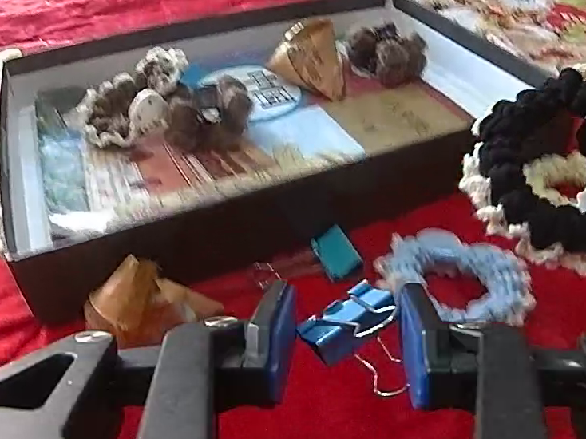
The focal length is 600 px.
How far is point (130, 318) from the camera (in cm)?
19.7
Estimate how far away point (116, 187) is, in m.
0.305
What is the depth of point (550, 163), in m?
0.327
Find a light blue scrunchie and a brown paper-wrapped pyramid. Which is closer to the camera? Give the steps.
Light blue scrunchie: pixel (429, 252), depth ≈ 26.3 cm
Brown paper-wrapped pyramid: pixel (305, 57), depth ≈ 39.2 cm
Depths: 26.3 < 39.2
Answer: light blue scrunchie
